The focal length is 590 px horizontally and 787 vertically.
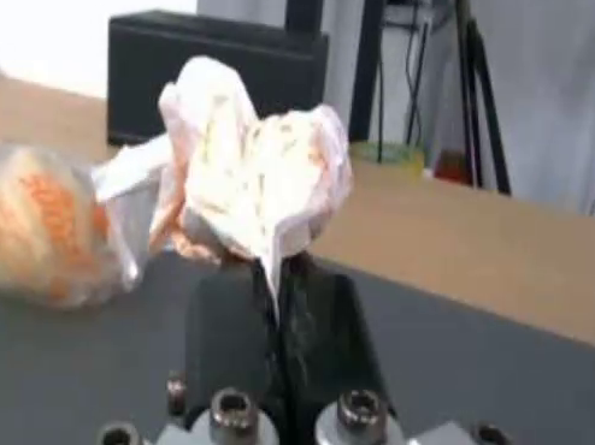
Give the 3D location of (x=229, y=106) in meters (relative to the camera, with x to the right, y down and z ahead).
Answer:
(-0.017, -0.021, 0.145)

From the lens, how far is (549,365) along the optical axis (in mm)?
352

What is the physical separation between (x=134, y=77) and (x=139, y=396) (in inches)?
13.39

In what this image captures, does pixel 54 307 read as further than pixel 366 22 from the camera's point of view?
No

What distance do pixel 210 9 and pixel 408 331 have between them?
1.516ft

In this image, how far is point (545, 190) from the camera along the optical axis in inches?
112.43

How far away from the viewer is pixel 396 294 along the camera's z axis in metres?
0.394

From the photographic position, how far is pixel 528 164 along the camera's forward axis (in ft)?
9.392

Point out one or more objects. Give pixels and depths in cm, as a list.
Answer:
- tissue (251,161): 14.0 cm

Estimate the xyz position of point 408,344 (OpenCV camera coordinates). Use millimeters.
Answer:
(61, 52, 340)

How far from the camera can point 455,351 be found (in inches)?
13.47

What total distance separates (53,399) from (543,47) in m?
2.823

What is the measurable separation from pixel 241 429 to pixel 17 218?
261mm

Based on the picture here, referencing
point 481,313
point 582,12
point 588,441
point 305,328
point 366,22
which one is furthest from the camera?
point 582,12

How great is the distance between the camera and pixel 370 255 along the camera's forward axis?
46.7 centimetres

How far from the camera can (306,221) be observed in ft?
0.443

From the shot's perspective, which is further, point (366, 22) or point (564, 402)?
point (366, 22)

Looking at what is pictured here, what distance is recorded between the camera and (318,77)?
55.5 centimetres
